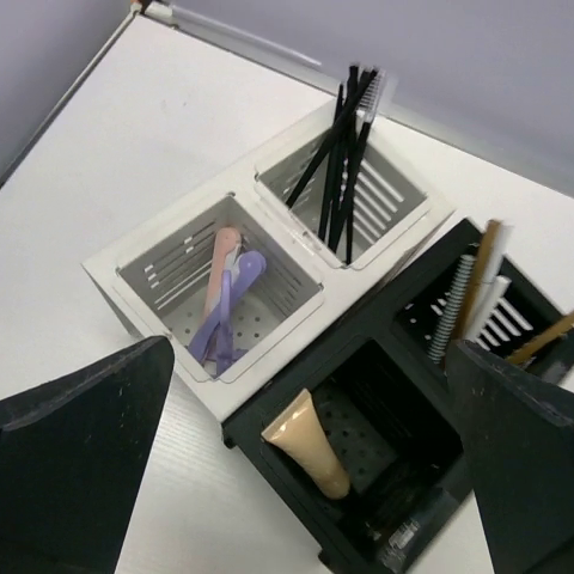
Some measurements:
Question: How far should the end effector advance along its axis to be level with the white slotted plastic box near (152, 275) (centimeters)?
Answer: 9.5

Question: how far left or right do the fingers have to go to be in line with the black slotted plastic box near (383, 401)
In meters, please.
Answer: 0.040 to the right

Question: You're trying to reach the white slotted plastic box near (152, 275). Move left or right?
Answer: left

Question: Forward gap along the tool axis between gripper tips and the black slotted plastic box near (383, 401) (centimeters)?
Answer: 5.1

